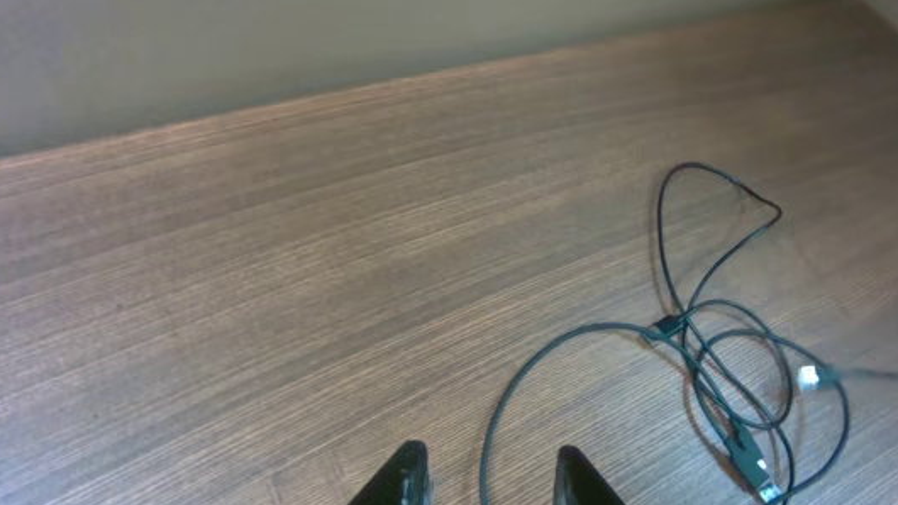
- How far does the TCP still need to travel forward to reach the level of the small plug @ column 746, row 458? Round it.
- 22 cm
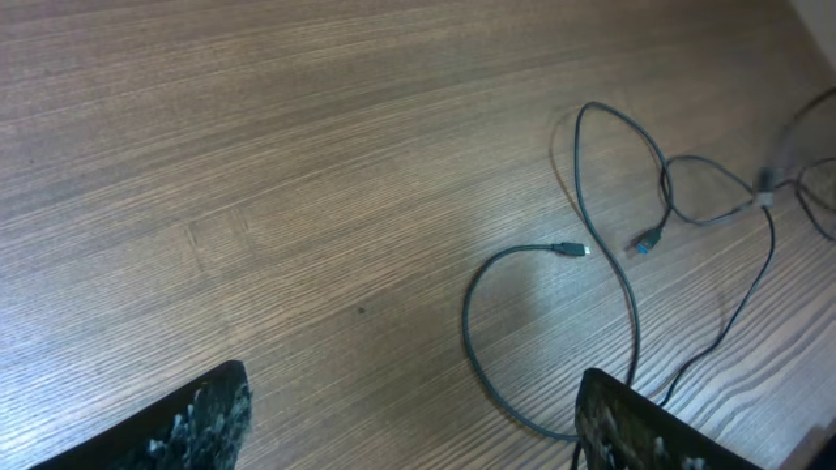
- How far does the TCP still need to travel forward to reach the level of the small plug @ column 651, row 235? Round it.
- 33 cm
